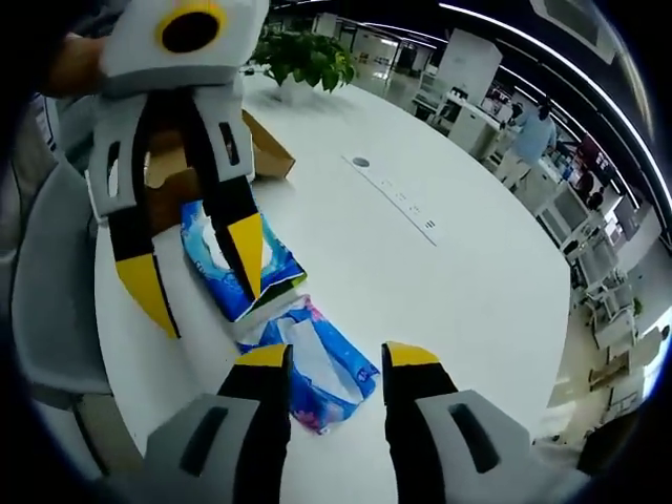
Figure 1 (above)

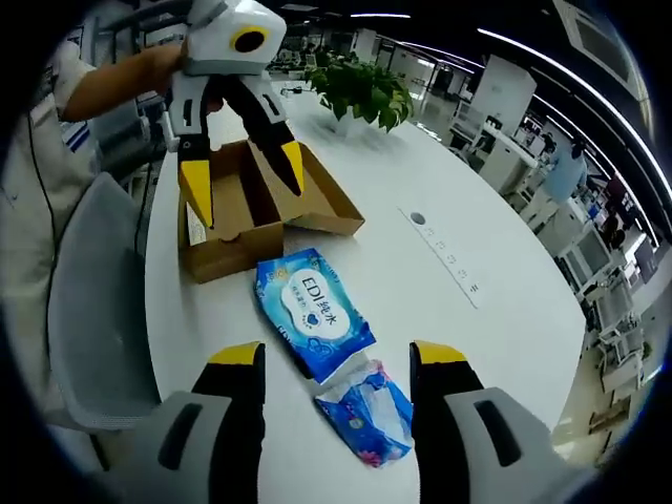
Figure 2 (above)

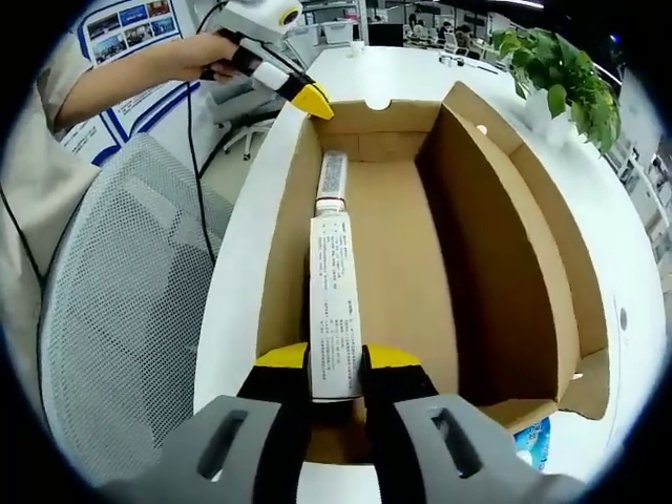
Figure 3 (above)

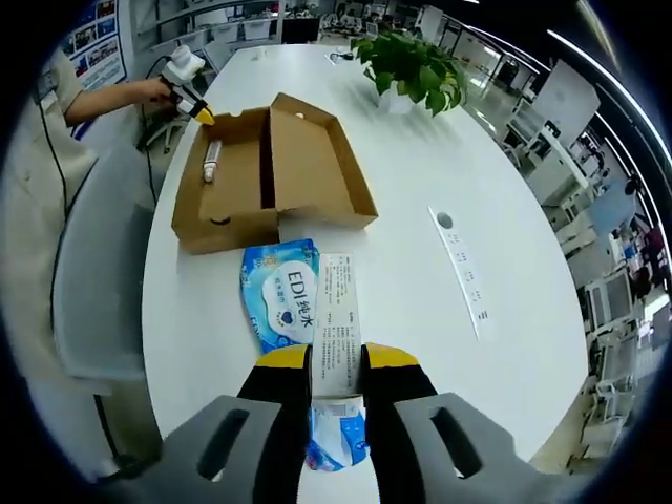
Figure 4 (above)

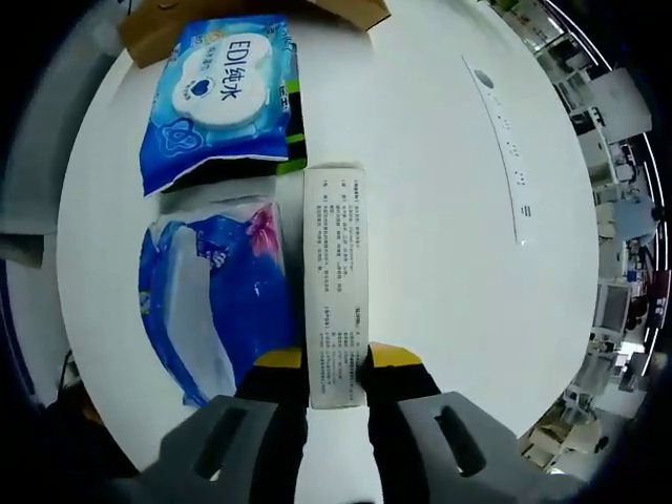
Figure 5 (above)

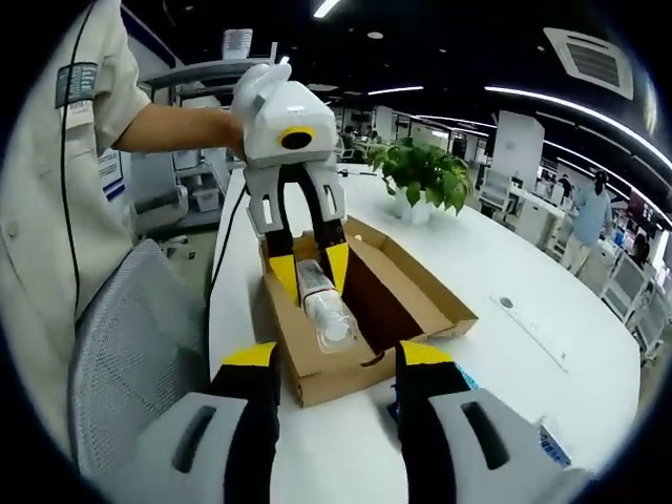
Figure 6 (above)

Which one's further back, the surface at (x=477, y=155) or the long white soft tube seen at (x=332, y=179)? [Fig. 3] the long white soft tube seen at (x=332, y=179)
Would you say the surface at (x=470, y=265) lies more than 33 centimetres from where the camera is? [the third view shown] no
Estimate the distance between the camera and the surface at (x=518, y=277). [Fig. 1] 38.0 centimetres
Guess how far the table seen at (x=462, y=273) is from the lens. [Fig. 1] 34.9 centimetres
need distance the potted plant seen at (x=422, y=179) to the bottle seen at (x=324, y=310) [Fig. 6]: 61.4 centimetres
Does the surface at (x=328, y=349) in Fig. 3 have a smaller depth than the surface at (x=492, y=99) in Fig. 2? yes
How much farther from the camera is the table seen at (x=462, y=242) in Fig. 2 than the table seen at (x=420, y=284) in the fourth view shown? 13.7 centimetres
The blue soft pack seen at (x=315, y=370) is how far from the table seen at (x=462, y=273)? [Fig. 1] 30.7 centimetres
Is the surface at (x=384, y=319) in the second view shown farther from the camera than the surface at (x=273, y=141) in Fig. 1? no
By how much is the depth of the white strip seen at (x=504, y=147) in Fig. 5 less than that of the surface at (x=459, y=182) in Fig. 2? 50.2 centimetres
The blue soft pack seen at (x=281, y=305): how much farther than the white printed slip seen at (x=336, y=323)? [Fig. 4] 14.7 centimetres
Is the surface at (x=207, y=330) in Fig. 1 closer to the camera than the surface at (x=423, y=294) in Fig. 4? yes
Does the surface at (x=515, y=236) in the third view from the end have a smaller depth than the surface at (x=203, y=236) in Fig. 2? no
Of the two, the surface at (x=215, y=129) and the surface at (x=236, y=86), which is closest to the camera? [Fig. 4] the surface at (x=215, y=129)
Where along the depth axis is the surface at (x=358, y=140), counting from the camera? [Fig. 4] 50.8 centimetres
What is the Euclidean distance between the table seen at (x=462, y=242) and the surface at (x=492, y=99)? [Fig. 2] 536.8 centimetres
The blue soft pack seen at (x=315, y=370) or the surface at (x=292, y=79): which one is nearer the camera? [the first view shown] the blue soft pack seen at (x=315, y=370)
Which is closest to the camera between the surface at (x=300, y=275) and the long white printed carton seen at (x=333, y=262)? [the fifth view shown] the long white printed carton seen at (x=333, y=262)
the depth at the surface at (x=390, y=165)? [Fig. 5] 16.7 centimetres
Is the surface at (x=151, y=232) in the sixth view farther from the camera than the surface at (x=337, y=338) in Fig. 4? yes
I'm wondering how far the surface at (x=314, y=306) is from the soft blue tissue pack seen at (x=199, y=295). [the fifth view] 5.3 centimetres
